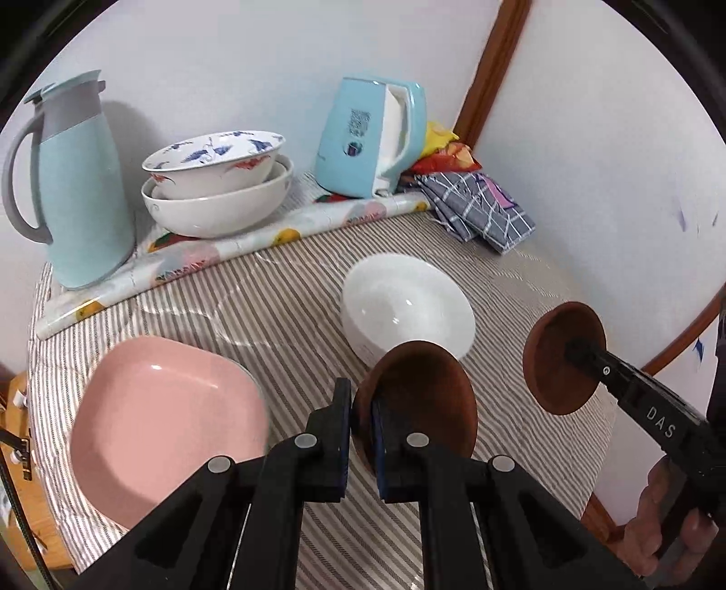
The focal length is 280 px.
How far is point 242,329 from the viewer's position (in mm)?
242

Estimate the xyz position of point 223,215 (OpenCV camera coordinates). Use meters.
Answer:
(-0.136, -0.100, 0.245)

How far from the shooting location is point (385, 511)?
0.175m

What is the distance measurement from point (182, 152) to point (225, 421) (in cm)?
35.3

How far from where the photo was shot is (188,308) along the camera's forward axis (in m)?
0.239

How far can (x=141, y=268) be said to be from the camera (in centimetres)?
22.1

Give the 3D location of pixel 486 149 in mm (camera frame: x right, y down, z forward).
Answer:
(364, -473, 631)

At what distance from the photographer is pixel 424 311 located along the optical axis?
0.274 metres

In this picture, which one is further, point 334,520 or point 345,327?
point 345,327

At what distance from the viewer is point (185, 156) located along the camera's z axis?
287 mm

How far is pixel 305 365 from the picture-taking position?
0.780ft

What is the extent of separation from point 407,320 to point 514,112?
698 millimetres

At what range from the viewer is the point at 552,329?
0.149 metres

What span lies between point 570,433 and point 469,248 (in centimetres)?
32.8

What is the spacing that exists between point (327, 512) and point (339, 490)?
0.140m

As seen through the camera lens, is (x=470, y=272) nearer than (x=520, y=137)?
Yes

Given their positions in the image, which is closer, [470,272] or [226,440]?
[226,440]

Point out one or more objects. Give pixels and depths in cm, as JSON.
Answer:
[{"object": "striped tablecloth", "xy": [282, 309], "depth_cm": 26.8}]
